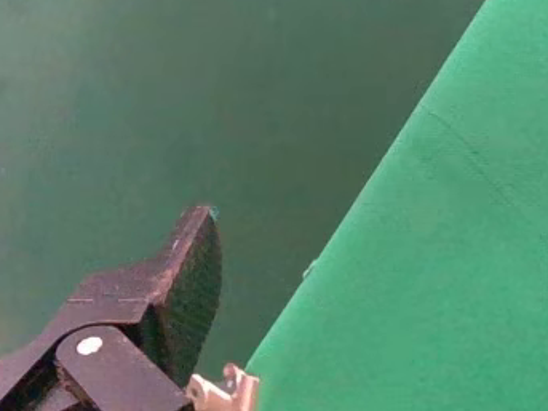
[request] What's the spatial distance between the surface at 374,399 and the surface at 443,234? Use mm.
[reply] About 82 mm.
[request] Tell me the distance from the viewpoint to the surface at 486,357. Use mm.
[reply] About 257 mm.
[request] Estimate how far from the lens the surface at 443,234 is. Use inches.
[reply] About 10.4 in.
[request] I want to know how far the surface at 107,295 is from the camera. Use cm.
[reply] About 12.8 cm.
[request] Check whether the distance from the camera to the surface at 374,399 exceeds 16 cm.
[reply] Yes.
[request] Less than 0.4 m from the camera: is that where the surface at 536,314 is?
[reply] Yes.
